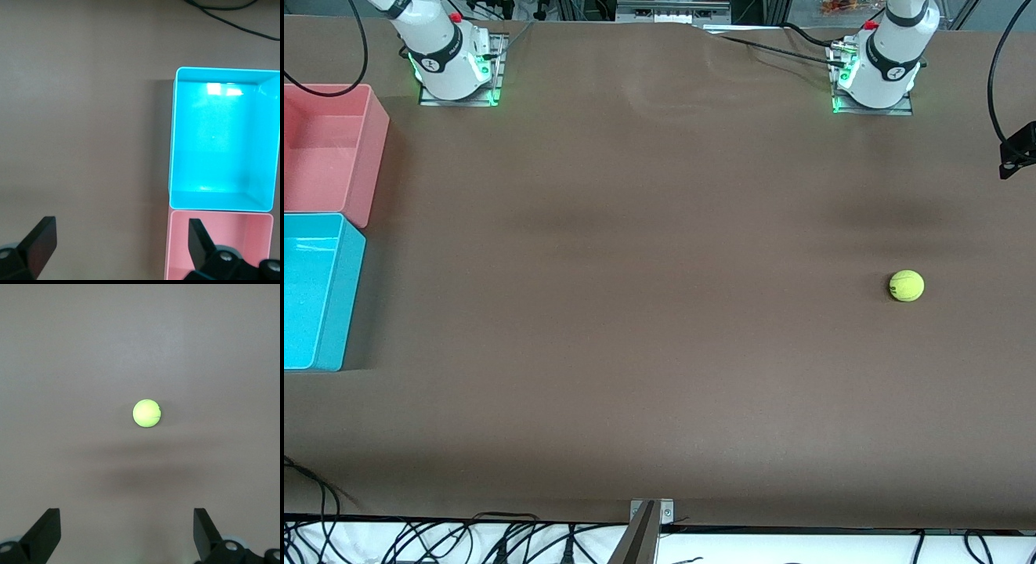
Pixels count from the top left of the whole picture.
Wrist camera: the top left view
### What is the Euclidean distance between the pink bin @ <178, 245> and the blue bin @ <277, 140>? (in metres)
Roughly 0.378 metres.

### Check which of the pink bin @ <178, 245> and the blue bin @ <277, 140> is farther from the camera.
That's the pink bin.

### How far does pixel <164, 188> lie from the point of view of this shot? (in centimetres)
The depth is 61.4 centimetres.

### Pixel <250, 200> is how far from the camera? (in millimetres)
573 millimetres from the camera.

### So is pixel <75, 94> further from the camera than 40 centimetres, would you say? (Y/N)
Y.

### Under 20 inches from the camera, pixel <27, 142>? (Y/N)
N.

